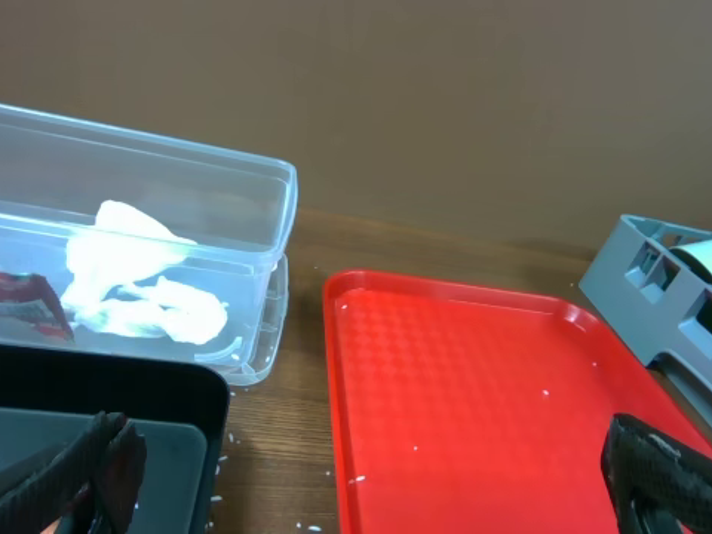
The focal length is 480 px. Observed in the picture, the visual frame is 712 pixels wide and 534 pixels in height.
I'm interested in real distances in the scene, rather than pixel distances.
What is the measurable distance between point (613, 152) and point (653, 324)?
0.824 feet

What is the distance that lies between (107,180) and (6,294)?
16.4 centimetres

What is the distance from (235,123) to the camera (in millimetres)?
561

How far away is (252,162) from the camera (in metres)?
0.425

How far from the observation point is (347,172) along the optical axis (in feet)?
1.972

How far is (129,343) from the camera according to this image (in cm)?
33.0

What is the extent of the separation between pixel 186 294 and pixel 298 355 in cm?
10.3

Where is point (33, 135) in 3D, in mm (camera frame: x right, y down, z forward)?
(-271, -110, 411)

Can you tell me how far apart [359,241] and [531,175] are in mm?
246

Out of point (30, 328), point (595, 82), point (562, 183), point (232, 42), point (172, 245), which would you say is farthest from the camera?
point (562, 183)

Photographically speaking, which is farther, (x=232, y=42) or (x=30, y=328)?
(x=232, y=42)

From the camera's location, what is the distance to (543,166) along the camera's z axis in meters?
0.612

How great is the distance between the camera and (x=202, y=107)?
1.803ft

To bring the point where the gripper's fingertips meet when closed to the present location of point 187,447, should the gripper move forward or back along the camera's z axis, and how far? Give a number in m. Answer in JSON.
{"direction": "forward", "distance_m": 0.186}

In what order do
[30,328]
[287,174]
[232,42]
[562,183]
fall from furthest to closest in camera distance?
[562,183] > [232,42] > [287,174] > [30,328]

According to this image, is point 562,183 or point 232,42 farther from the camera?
point 562,183

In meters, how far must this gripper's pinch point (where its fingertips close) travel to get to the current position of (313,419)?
0.239

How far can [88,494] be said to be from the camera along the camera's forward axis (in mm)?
80

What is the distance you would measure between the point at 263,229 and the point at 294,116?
0.554 feet

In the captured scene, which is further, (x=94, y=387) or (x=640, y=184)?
(x=640, y=184)

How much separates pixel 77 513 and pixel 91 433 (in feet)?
0.043

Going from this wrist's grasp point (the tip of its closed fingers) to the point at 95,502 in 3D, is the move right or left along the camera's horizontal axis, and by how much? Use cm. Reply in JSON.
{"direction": "left", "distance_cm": 4.7}

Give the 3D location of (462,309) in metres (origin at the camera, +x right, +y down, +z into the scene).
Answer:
(0.106, 0.042, 0.480)

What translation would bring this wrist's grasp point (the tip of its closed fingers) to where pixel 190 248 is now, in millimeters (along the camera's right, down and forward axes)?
(-95, -44, 179)

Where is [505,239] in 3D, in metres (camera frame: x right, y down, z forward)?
(0.208, -0.038, 0.665)

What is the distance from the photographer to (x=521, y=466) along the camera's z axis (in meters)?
0.321

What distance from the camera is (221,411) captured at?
273mm
